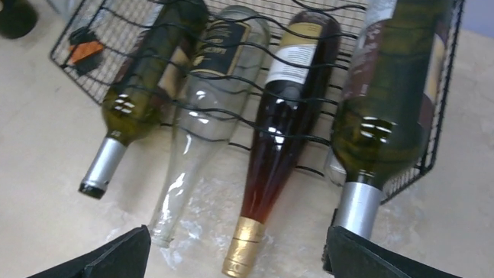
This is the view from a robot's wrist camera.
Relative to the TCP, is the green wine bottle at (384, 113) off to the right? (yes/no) yes
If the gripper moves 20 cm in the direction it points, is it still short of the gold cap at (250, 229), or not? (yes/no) no
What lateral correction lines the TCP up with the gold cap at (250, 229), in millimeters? right by 11 mm
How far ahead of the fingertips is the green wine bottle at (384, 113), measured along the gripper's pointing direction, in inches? approx. 4.6 in
